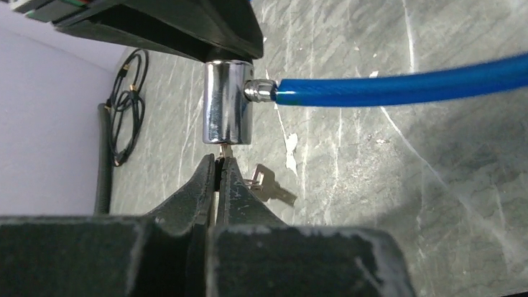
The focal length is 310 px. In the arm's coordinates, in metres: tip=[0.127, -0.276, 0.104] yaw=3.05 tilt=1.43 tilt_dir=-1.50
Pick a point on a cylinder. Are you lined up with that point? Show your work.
Cylinder: pixel (226, 103)
Spot straight below the gripper: (337, 196)
Offset right in the picture ≈ 0.015 m, ignoring height (the point only appears left of the landing spot because of the viewpoint)
Offset up in the picture ≈ 0.022 m
Picture right, in the arm's axes = (cos(yaw), sin(yaw)) = (cos(3.05), sin(3.05)) = (-0.996, 0.091)
Picture up, in the arm's axes = (-sin(yaw), cos(yaw)) = (-0.091, -0.996)
Move = offset right · picture right + offset up · picture up = 0.015 · (-0.996, 0.091) + 0.022 · (-0.091, -0.996) = (-0.017, -0.021) m
New position = tip + move = (0.127, -0.276) + (-0.017, -0.021) = (0.110, -0.297) m
Length of the move = √((-0.017)² + (-0.021)²) = 0.027 m
Lined up (within 0.02 m)? 0.027 ≥ 0.02, so no
